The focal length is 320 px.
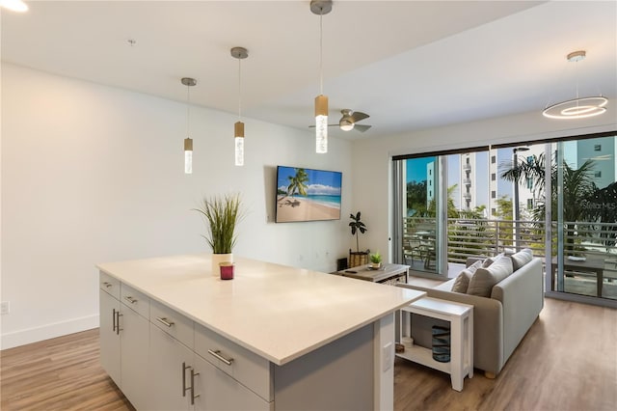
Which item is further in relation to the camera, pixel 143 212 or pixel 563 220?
pixel 563 220

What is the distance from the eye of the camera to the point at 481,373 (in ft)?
8.30

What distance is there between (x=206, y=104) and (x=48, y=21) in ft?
6.37

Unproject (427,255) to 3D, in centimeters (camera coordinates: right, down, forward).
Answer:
(226, 94, 609)

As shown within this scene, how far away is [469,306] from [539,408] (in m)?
0.72

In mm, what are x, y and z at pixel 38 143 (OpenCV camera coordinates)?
(-2586, -595, 3061)

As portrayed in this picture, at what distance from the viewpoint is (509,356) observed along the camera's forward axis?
2.74 metres

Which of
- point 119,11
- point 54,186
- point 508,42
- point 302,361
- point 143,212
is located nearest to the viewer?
point 302,361

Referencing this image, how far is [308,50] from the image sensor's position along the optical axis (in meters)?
2.57

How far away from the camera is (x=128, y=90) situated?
11.8ft

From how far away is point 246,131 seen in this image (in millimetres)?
4898

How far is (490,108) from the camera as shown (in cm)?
450

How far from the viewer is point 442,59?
9.80 ft

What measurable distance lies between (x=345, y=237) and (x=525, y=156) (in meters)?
3.46

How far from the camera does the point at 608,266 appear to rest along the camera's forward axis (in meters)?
4.33

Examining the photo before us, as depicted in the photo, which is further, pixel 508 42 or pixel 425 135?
pixel 425 135

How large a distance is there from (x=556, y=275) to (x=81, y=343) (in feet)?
19.9

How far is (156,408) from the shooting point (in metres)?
1.70

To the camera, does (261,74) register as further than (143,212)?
No

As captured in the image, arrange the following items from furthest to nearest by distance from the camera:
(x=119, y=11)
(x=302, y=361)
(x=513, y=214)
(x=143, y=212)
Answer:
(x=513, y=214)
(x=143, y=212)
(x=119, y=11)
(x=302, y=361)

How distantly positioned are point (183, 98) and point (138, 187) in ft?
3.87

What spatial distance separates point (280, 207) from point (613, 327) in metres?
4.39

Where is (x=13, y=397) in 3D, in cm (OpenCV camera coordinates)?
(-203, 132, 220)
